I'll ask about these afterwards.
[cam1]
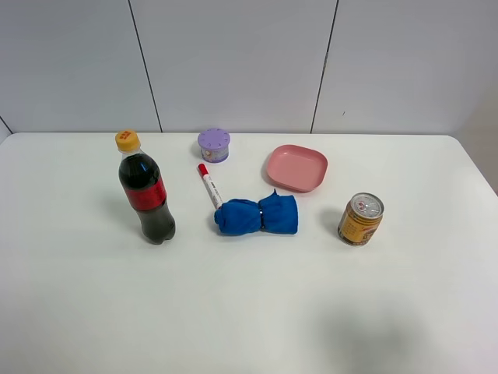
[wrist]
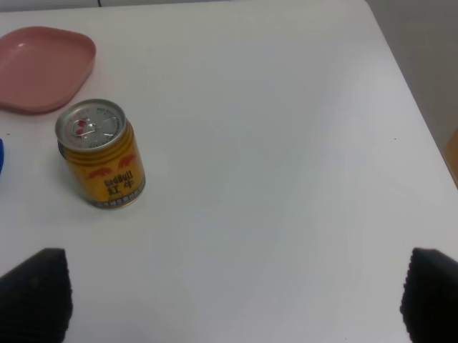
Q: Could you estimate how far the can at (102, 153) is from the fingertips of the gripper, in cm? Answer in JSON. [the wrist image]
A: {"result_cm": 27.7}
